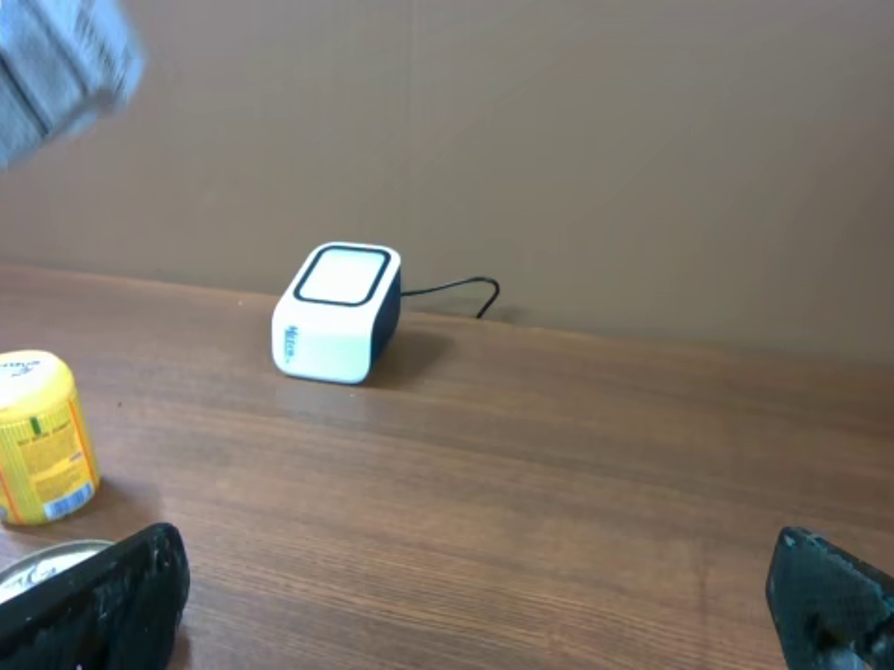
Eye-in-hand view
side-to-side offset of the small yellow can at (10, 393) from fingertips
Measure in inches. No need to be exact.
Left 10 in
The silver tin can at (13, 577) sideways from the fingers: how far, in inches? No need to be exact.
Left 9 in
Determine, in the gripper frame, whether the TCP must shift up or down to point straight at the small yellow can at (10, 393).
Down
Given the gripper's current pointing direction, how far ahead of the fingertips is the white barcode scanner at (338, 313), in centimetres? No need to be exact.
Approx. 39 cm
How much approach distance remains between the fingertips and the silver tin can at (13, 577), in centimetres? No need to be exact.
Approx. 13 cm
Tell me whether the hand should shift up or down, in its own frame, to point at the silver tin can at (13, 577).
Down
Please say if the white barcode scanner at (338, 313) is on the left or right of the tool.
Left
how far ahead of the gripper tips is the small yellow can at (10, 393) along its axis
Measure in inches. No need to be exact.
Approx. 8 in
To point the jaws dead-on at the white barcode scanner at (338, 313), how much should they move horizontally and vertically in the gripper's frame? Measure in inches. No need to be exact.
Left 5 in, down 5 in
